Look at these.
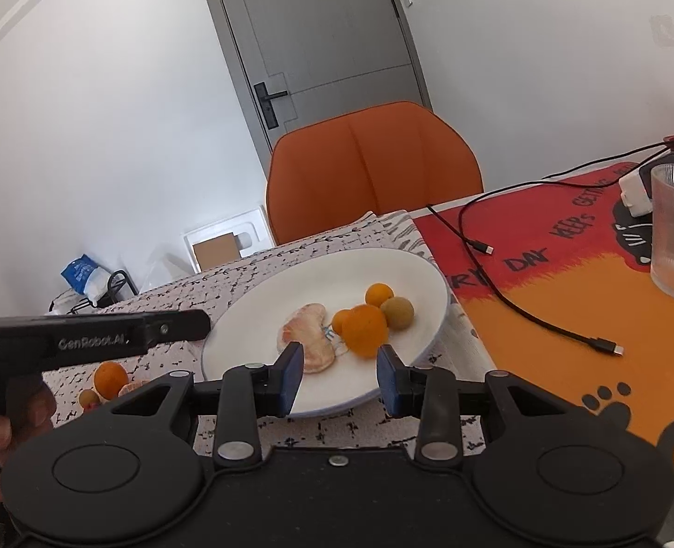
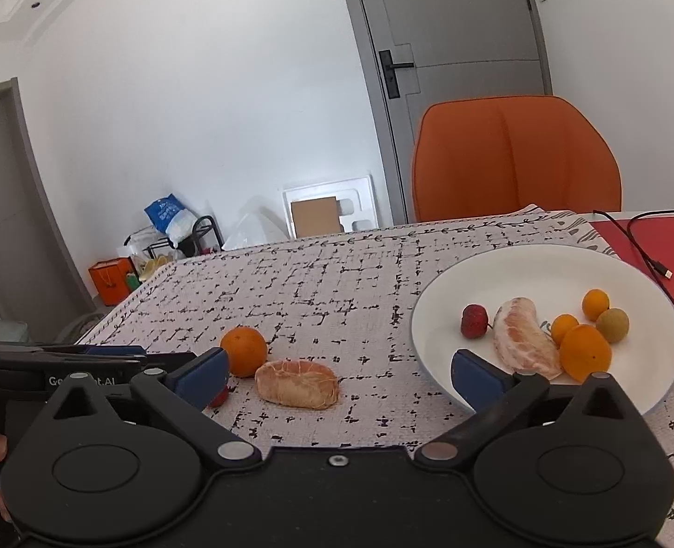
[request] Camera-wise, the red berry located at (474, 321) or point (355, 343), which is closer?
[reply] The red berry located at (474, 321).
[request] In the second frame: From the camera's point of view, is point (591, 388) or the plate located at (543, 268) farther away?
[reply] The plate located at (543, 268).
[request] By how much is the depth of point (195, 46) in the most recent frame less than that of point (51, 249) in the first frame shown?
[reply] 0.23 m.
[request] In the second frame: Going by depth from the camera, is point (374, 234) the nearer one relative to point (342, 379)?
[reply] No.
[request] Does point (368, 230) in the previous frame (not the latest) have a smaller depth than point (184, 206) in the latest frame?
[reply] Yes.
